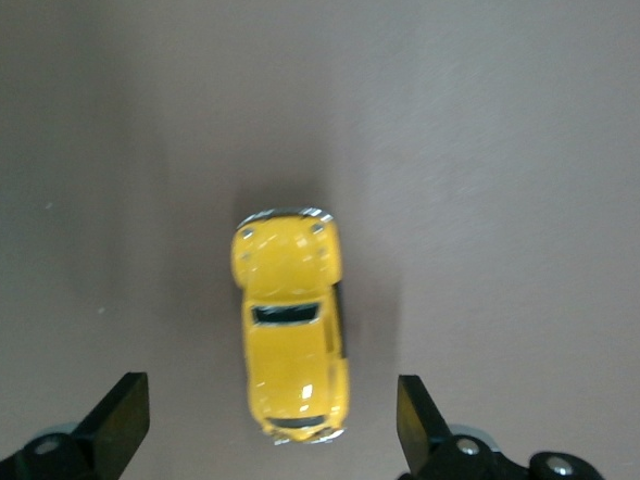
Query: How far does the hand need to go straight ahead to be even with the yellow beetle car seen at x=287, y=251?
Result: That'd be 1.4 centimeters.
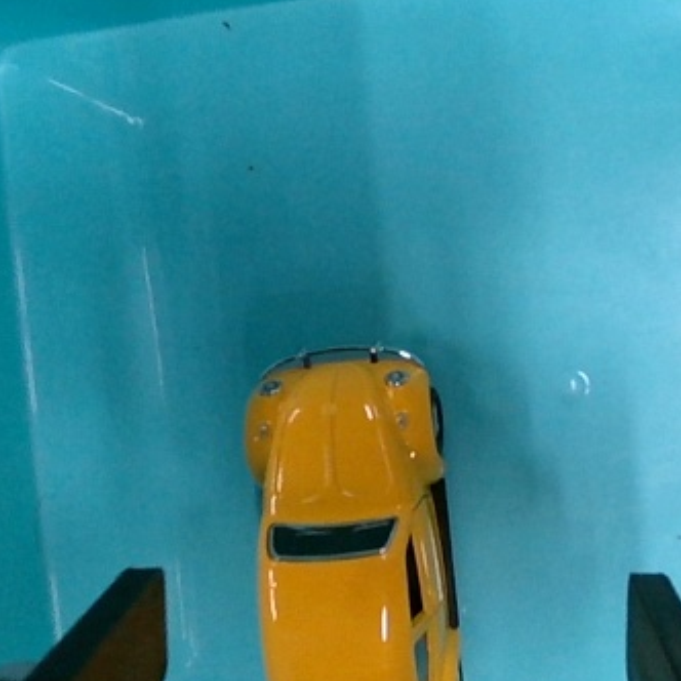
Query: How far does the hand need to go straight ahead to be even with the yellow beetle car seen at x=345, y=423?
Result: That'd be 1.3 centimeters.
